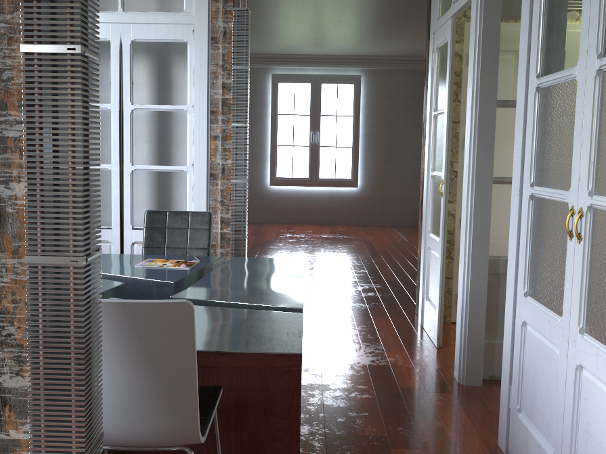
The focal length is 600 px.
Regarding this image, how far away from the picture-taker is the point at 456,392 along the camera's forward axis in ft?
11.0

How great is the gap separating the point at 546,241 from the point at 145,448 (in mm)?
1607

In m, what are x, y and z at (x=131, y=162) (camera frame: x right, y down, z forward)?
(-1.23, -0.47, 4.27)

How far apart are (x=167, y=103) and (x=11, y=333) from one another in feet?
11.8

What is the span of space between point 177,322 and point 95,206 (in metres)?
0.46

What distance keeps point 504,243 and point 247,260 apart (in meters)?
1.48

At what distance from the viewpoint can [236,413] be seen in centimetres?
246

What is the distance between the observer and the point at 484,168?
3.31m

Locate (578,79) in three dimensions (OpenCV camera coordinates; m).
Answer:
(0.92, -0.50, 2.01)

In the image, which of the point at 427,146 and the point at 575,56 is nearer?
the point at 575,56

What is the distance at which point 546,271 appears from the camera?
230 centimetres

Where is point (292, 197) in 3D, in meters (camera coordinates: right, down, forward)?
(-0.19, -0.53, 10.86)

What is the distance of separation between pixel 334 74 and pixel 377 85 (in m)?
0.78

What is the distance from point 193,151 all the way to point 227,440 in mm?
2303

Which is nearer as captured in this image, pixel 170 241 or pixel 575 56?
pixel 575 56

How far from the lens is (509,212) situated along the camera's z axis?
3.45 m

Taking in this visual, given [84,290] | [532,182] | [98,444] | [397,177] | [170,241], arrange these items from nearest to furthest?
[84,290] < [98,444] < [532,182] < [170,241] < [397,177]

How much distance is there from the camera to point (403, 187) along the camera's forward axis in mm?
10817

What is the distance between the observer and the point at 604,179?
1870 mm

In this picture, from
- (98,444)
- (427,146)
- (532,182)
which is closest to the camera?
(98,444)

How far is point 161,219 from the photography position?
375 centimetres

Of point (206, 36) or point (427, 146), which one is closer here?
point (206, 36)

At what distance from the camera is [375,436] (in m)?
2.82
